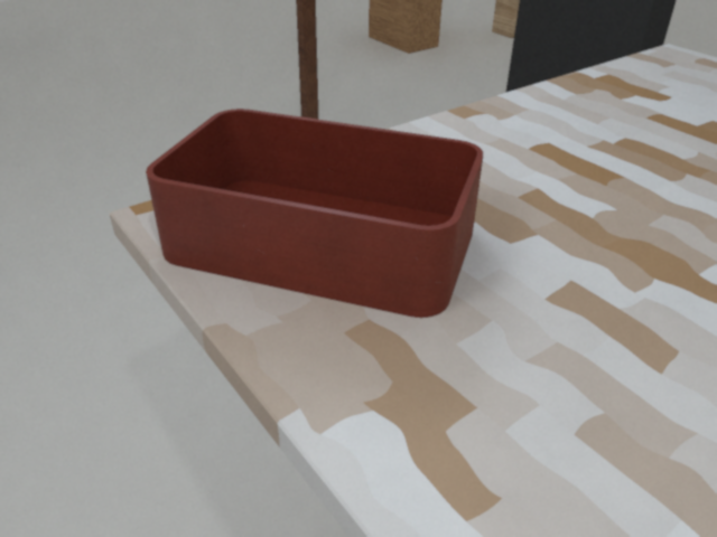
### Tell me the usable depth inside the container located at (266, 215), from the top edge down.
0.082 m

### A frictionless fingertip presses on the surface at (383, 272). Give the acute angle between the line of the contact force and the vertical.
90°

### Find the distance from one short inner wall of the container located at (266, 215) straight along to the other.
0.265 m

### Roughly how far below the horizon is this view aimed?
36°

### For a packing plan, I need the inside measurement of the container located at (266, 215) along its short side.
0.156 m

